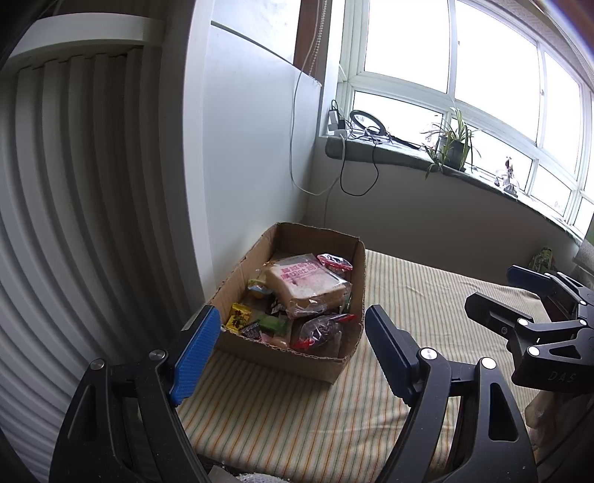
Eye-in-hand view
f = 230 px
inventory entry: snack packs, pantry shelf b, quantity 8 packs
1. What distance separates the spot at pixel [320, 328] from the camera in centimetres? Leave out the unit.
25.0
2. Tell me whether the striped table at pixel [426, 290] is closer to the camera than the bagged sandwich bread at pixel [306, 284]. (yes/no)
no
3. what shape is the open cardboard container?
it's rectangular, like an open-topped box.
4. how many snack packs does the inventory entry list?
the entry lists 8 packs.
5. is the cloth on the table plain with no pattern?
no, it's striped
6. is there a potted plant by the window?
yes, there is
